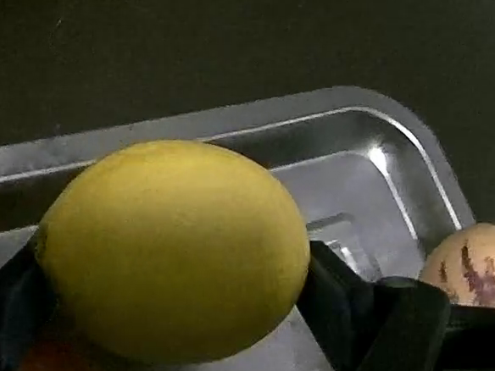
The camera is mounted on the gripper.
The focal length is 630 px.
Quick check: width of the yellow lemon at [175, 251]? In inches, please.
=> I'd estimate 2 in.
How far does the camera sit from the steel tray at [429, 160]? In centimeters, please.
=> The depth is 23 cm.
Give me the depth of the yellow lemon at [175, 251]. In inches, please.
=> I'd estimate 5 in.
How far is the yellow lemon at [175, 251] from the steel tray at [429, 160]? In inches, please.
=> Around 6 in, point to point.
